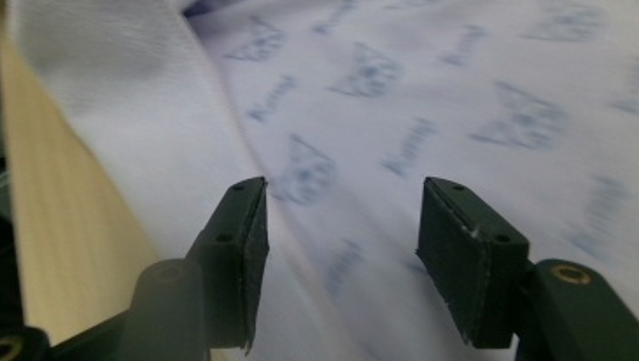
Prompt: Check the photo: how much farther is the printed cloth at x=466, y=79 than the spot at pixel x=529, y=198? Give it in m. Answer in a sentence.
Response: The extra depth of the printed cloth at x=466, y=79 over the spot at pixel x=529, y=198 is 0.027 meters.

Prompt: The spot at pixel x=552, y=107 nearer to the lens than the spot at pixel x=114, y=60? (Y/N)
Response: Y

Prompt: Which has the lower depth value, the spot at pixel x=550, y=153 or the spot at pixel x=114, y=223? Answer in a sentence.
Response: From the camera's viewpoint, the closer of the spot at pixel x=550, y=153 and the spot at pixel x=114, y=223 is the spot at pixel x=550, y=153.

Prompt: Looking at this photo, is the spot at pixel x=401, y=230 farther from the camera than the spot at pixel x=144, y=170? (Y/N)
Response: N

